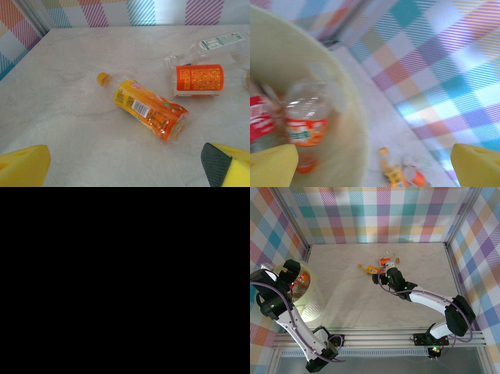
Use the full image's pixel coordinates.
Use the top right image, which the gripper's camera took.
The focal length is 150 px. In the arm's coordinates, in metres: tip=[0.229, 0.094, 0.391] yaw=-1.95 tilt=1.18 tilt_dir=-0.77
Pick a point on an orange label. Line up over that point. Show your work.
Orange label: at (304, 124)
Going straight down, the gripper lands at: (253, 182)
Error right in the image ≈ -0.002 m
Error up in the image ≈ 0.056 m
Image right, in the arm's axes = (cos(yaw), sin(yaw)) = (cos(-1.95), sin(-1.95)) = (-0.370, -0.929)
Image up, in the arm's axes = (-sin(yaw), cos(yaw)) = (0.929, -0.370)
Move = error right × image right + error up × image up = -0.002 × (-0.370, -0.929) + 0.056 × (0.929, -0.370) = (0.053, -0.019) m
Target = tip + move = (0.229, 0.094) + (0.053, -0.019) = (0.282, 0.075) m
Length of the move = √(0.053² + (-0.019)²) = 0.056 m
Lined up before moving (within 0.02 m)? 0.056 ≥ 0.02, so no
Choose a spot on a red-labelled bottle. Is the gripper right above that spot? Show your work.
Red-labelled bottle: at (258, 121)
Going straight down, the gripper lands at: (253, 182)
Error right in the image ≈ -0.053 m, ignoring height (the point only appears right of the landing spot because of the viewpoint)
Error up in the image ≈ 0.046 m
Image right, in the arm's axes = (cos(yaw), sin(yaw)) = (cos(-1.95), sin(-1.95)) = (-0.370, -0.929)
Image up, in the arm's axes = (-sin(yaw), cos(yaw)) = (0.929, -0.370)
Move = error right × image right + error up × image up = -0.053 × (-0.370, -0.929) + 0.046 × (0.929, -0.370) = (0.062, 0.032) m
Target = tip + move = (0.229, 0.094) + (0.062, 0.032) = (0.291, 0.126) m
Length of the move = √(0.062² + 0.032²) = 0.070 m
Lined up (within 0.02 m)? 0.070 ≥ 0.02, so no
